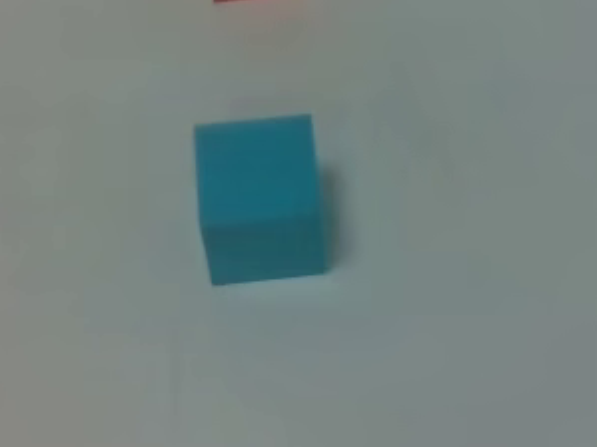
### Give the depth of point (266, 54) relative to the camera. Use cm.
Roughly 49.8 centimetres from the viewpoint.

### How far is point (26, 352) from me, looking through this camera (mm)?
Close to 421 millimetres.

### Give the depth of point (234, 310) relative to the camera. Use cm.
Around 42.8 centimetres.

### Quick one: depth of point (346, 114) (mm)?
Maybe 478 millimetres.

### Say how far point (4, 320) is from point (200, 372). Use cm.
The distance is about 7.2 centimetres.

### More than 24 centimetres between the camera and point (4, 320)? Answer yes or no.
Yes

